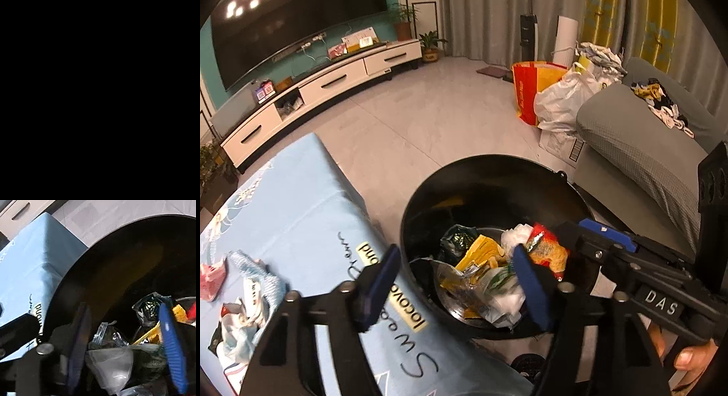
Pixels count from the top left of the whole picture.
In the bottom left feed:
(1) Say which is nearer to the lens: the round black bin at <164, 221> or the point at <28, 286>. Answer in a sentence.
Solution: The round black bin at <164, 221> is closer to the camera.
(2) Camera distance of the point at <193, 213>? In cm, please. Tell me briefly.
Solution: Looks like 77.8 cm.
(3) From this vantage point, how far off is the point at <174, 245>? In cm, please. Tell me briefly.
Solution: 24.5 cm, roughly.
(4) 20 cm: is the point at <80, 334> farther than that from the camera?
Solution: no
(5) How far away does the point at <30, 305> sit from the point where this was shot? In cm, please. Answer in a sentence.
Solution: Its depth is about 32.1 cm.
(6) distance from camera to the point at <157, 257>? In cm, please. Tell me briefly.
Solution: 27.5 cm, roughly.
